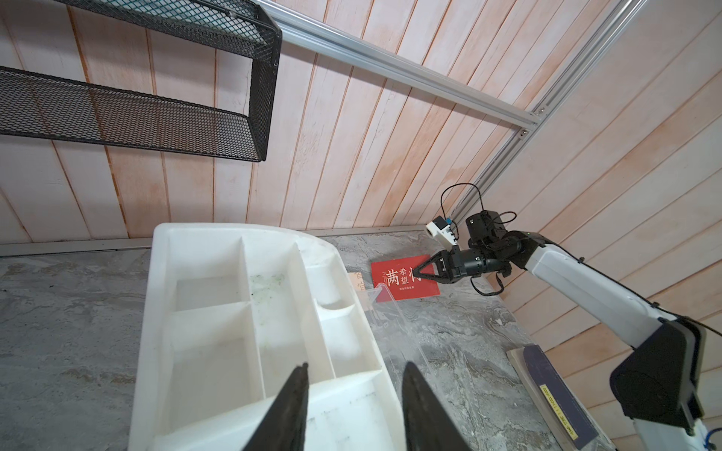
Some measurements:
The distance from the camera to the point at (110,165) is 0.38 m.
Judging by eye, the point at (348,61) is 0.38 m from the camera.
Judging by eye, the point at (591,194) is 0.60 m from the camera.
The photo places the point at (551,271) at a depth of 0.44 m.
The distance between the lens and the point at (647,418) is 0.33 m.
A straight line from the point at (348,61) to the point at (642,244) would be 0.70 m long.
